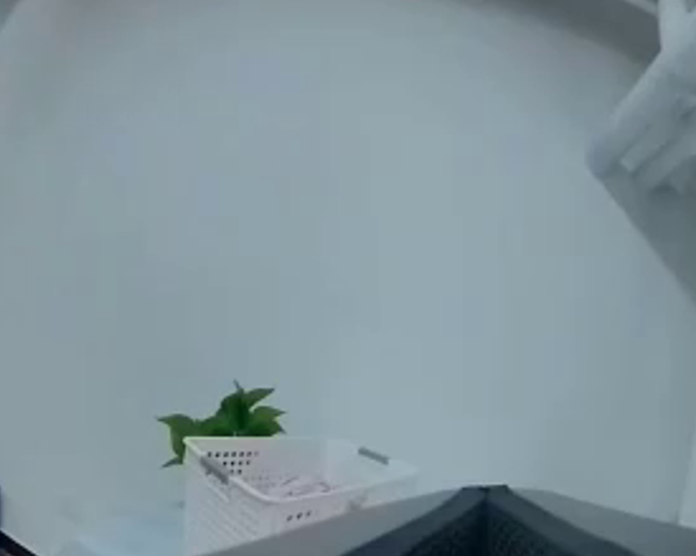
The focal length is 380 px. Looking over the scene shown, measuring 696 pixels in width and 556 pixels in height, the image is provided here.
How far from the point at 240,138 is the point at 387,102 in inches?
21.16

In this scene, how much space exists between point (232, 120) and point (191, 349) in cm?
80.7

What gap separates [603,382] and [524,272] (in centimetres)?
45.3

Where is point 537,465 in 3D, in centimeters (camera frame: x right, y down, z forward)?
(55.1, 59.2, 100.3)

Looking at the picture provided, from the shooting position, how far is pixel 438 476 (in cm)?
105.5

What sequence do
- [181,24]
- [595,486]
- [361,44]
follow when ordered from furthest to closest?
[181,24]
[361,44]
[595,486]

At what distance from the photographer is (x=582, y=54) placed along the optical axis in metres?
1.28

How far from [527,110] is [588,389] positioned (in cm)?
104.0

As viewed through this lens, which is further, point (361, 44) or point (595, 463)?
point (361, 44)

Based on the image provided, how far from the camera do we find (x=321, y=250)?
1.26 meters

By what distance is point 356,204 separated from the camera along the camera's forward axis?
1.27 meters

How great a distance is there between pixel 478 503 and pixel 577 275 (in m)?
1.24

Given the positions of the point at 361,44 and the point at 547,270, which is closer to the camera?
the point at 547,270

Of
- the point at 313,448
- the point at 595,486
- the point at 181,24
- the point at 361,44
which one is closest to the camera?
the point at 313,448

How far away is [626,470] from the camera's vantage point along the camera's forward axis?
936 millimetres

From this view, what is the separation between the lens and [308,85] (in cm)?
141.0

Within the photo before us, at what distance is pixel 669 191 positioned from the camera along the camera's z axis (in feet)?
3.61

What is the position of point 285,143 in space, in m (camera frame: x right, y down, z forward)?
(-0.229, -0.465, 1.367)

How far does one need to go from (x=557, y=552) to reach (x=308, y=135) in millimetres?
1426

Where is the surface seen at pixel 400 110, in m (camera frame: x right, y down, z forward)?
(0.161, -0.602, 1.329)

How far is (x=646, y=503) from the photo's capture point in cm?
89.4

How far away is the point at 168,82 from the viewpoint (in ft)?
5.01

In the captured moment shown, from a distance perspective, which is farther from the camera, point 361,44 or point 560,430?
point 361,44
